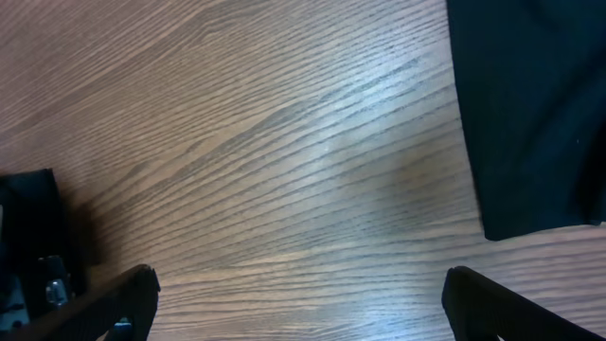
**Tell me whether the black cloth at pixel (528, 43) is left or right of the end effector.**
right

**How far in front of the end effector tip, along its axis, is the black cloth at pixel (528, 43)? [centimeters]**
13.9 cm

**wrist camera vertical offset from the gripper's centerline to the black cloth at pixel (528, 43)
[centimeters]**
up: 6.4 cm

